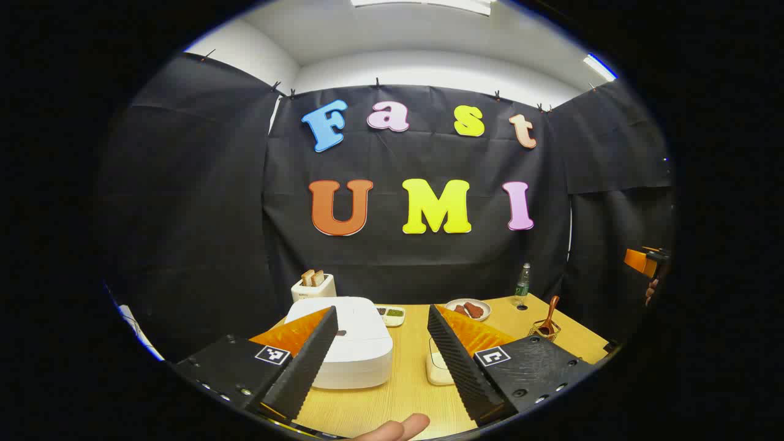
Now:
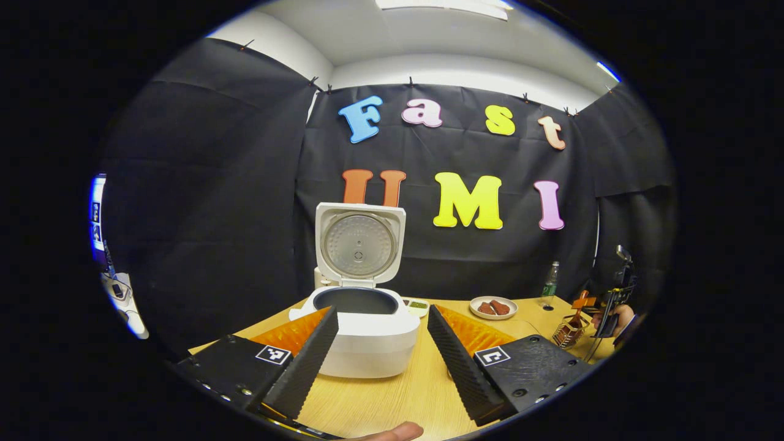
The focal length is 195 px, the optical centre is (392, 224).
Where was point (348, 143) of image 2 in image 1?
[312, 152]
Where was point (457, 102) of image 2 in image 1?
[425, 103]
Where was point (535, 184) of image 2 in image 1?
[504, 185]
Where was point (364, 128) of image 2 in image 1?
[329, 135]
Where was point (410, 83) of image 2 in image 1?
[376, 84]
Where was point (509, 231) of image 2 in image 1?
[478, 234]
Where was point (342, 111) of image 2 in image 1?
[305, 118]
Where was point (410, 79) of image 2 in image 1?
[377, 80]
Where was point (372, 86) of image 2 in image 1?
[337, 88]
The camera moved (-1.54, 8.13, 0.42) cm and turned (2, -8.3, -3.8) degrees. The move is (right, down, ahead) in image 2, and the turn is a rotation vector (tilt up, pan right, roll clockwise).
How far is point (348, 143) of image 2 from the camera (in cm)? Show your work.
In image 1: (312, 152)
Lens distortion: too large to triangulate
Estimated depth ≈ 96.0 cm
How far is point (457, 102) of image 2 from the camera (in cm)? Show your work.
In image 1: (425, 103)
Lens distortion: too large to triangulate
Estimated depth ≈ 89.1 cm
